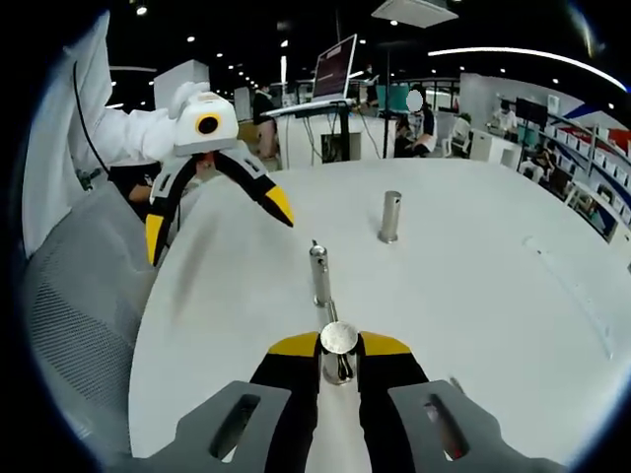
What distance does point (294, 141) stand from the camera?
1.548 m

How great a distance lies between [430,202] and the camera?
1.143ft

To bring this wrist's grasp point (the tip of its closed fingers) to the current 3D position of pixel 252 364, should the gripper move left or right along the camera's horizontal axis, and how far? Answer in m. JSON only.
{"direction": "left", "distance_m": 0.066}

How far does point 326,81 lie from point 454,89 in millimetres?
5495

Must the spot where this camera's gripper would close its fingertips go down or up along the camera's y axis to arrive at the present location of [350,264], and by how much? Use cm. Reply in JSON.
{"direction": "up", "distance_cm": 3.5}

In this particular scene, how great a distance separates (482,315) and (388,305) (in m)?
0.103

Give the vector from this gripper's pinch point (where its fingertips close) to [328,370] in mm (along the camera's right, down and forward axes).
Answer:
(-4, 27, -1)

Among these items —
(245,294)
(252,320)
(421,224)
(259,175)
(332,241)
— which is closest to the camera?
(252,320)

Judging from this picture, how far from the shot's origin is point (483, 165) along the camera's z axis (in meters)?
0.615

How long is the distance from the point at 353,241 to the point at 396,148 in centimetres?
213.0

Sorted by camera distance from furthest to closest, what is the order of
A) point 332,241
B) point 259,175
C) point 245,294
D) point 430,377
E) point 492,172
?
point 492,172, point 332,241, point 259,175, point 245,294, point 430,377

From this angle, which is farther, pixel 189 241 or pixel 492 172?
pixel 492 172

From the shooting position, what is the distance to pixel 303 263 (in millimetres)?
239

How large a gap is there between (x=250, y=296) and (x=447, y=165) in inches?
25.90

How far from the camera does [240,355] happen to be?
0.485 ft

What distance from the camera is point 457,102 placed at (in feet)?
12.164

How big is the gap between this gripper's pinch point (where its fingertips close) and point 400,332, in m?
0.071

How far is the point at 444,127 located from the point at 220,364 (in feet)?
10.623

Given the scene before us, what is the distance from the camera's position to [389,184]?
0.415m

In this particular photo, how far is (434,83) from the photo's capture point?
3.735m

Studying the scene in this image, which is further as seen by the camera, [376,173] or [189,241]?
[376,173]

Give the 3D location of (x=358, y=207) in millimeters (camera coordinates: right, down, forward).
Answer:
(50, -56, 340)

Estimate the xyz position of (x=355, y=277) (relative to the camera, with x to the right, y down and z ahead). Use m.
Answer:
(0.029, 0.039, 0.218)

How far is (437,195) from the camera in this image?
37.3cm

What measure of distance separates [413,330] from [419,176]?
1.339 feet

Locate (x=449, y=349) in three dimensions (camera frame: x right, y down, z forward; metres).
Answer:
(0.104, 0.093, 0.140)

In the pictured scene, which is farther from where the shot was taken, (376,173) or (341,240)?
(376,173)
